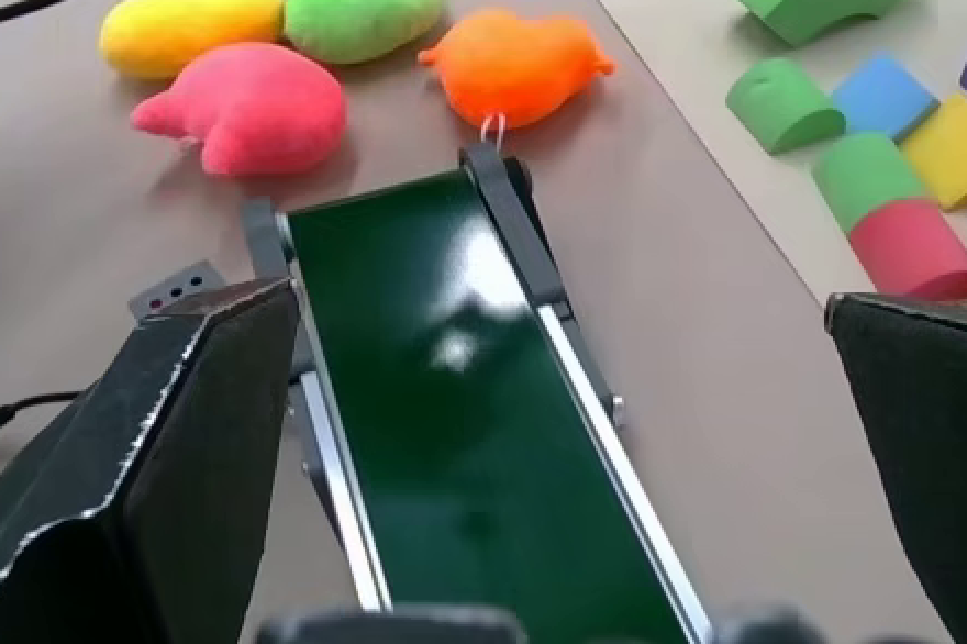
Question: After rotating the image 180 degrees, does the toy appear to the left of the orange plush?
Answer: No.

Question: Setting something down next to the orange plush but not between the orange plush and the toy, which side of the orange plush should it go, right or left?
Answer: Right.

